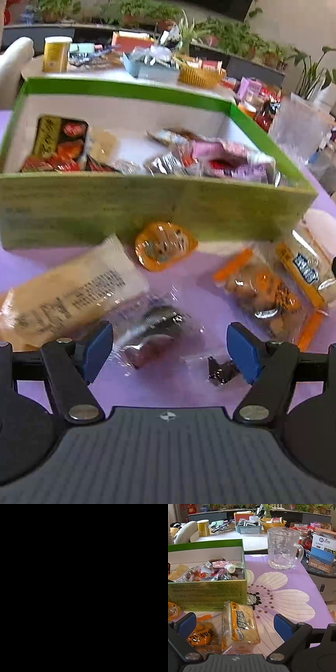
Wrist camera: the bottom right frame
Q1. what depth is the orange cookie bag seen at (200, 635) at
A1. 18.6 centimetres

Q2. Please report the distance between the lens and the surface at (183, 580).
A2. 26.1 centimetres

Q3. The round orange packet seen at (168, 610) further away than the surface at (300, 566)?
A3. no

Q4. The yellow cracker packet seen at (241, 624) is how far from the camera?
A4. 18.7 centimetres

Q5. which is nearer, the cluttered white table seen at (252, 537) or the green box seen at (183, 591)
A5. the green box

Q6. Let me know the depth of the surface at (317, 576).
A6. 73.4 centimetres

